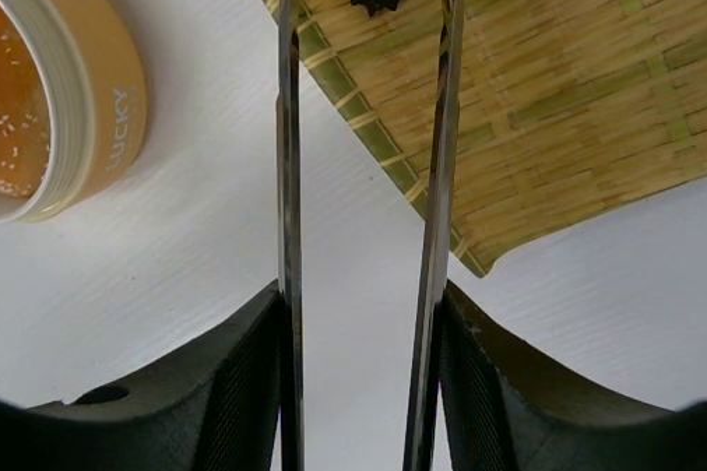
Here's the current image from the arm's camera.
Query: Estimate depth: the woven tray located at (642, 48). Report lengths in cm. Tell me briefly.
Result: I'd estimate 17.7 centimetres.
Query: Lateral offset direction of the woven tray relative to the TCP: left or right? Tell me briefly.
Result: Should be right.
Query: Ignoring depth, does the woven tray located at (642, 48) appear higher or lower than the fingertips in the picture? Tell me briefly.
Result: In the picture, the woven tray located at (642, 48) appears higher than the fingertips.
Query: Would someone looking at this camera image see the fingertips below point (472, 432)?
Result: No.
